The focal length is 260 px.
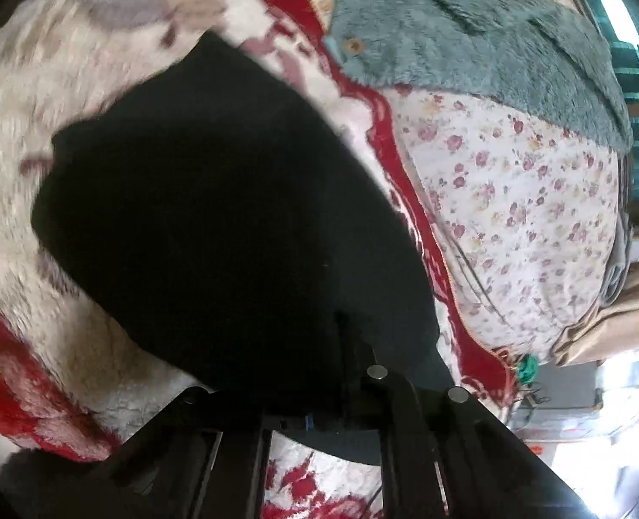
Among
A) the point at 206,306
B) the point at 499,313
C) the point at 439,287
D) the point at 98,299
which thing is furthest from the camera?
the point at 499,313

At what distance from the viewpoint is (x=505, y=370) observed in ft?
1.870

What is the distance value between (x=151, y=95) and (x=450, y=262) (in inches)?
20.83

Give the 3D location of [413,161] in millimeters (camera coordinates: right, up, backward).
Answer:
(149, 155, -377)

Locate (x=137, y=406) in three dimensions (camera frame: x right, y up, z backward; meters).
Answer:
(-0.066, -0.053, -0.068)

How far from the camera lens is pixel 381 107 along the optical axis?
0.277 m

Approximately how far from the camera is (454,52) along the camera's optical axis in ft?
0.815

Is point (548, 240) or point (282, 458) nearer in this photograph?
point (282, 458)

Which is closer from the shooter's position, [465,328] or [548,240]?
[548,240]

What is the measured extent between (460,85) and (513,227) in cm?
31.0

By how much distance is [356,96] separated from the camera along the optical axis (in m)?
0.235

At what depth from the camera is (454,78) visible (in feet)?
0.876

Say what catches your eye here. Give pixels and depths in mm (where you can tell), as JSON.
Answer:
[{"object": "floral sheet", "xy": [519, 215], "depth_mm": 419}, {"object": "fluffy white-and-red blanket", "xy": [48, 108]}, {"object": "beige curtain", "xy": [617, 322]}]

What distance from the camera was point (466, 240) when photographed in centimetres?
43.9

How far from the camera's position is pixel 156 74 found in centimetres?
9.0

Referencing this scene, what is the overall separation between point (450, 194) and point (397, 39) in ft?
0.865

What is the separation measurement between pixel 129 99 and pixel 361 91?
10.36 inches

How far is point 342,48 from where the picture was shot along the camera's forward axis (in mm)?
271
